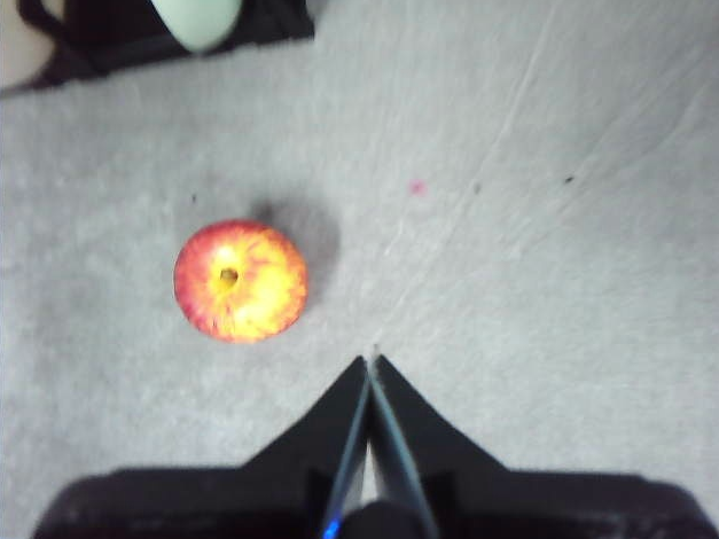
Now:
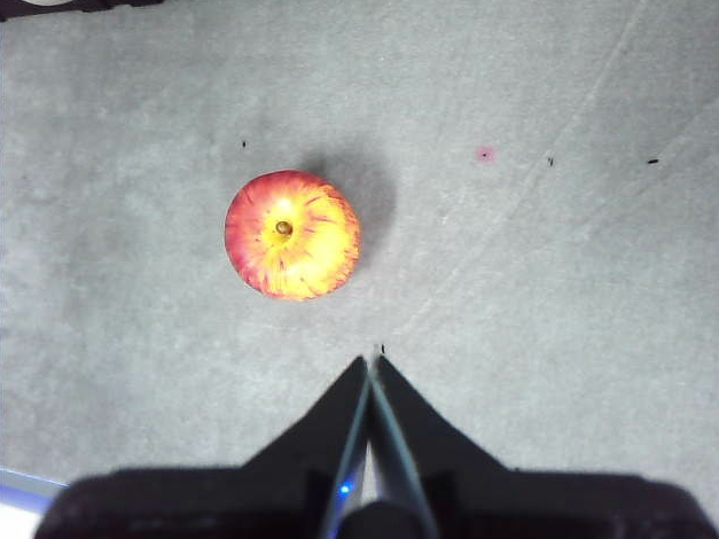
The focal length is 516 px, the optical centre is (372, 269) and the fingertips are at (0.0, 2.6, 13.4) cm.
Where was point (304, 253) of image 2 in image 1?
[249, 297]
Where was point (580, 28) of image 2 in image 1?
[489, 66]
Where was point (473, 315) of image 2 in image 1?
[422, 340]
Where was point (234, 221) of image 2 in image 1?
[181, 273]
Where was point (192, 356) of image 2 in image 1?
[159, 406]
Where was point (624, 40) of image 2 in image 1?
[529, 74]
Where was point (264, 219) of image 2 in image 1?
[209, 268]
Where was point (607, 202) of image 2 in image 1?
[532, 221]
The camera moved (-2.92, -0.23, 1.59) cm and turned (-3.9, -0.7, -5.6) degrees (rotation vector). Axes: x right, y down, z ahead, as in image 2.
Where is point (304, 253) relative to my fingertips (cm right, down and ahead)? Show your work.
Same point in image 1: (249, 297)
Lens distortion: small
Without the rotation = (249, 297) rotated by (3.9, 0.7, 5.6) degrees = (255, 250)
Shift in x = 255 - 304 = -49 px
Pixels from centre = 255 - 372 = -117 px
Depth = (focal length × move right - pixels from centre × move ahead) / shift = (516 × (-2.92) - (-117) × 1.59) / (-49) = (-1506.72 - (-186.03)) / (-49) = -1320.69 / (-49) = 27.0 cm
Right of the camera = (x - centre x) × depth / focal length = (304 - 372) × 27.0 / 516 = -3.6 cm
Down from the camera = (y - centre y) × depth / focal length = (253 - 269) × 27.0 / 516 = -0.8 cm
From the fingertips = (right, down, depth) - fingertips = (-3.6, -0.8, 27.0) - (0.0, 2.6, 13.4) = (-3.6, -3.4, 13.6) cm
Would closing now pinch that exact spot? no
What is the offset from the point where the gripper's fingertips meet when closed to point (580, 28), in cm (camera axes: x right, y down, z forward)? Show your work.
Same point in image 1: (489, 66)
Lens distortion: small
Without the rotation = (489, 66) rotated by (3.9, 0.7, 5.6) degrees = (521, 37)
Shift in x = 521 - 580 = -59 px
Pixels from centre = 521 - 372 = 149 px
Depth = (focal length × move right - pixels from centre × move ahead) / shift = (516 × (-2.92) - 149 × 1.59) / (-59) = (-1506.72 - 236.91) / (-59) = -1743.63 / (-59) = 29.6 cm
Right of the camera = (x - centre x) × depth / focal length = (580 - 372) × 29.6 / 516 = 11.9 cm
Down from the camera = (y - centre y) × depth / focal length = (28 - 269) × 29.6 / 516 = -13.8 cm
From the fingertips = (right, down, depth) - fingertips = (11.9, -13.8, 29.6) - (0.0, 2.6, 13.4) = (11.9, -16.4, 16.2) cm
Would closing now pinch that exact spot? no
